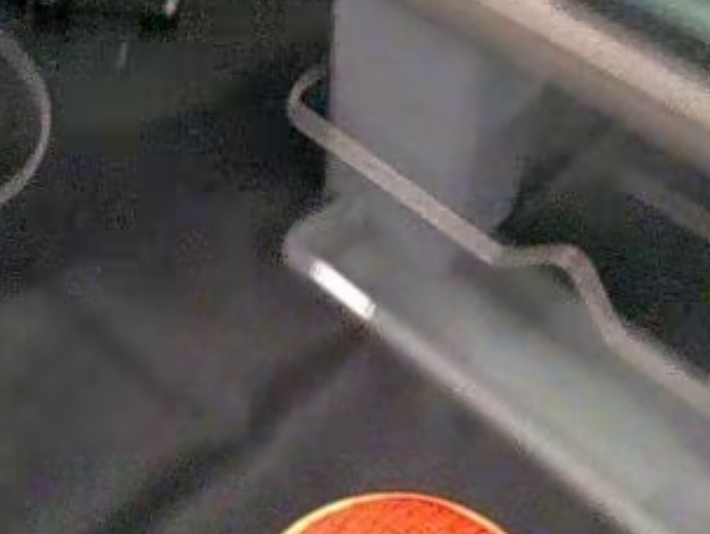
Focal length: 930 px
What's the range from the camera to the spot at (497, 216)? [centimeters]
33.3 cm.

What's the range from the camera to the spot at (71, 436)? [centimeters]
32.3 cm.

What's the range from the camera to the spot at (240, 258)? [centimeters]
37.8 cm.

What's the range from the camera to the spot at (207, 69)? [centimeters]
45.5 cm.

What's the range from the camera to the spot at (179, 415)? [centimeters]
33.1 cm.

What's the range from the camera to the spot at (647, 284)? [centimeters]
38.8 cm.

